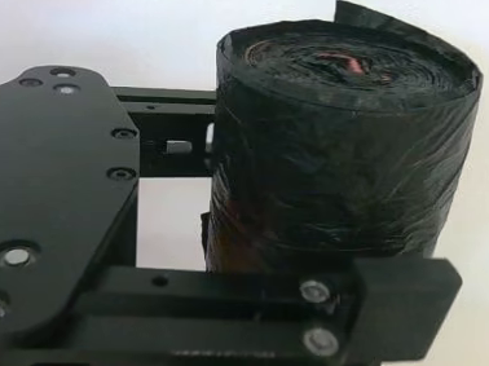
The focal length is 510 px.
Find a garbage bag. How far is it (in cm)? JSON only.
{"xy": [342, 168], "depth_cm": 9.0}
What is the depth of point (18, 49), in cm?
25.8
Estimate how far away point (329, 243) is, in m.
0.097
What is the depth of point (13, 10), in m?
0.250
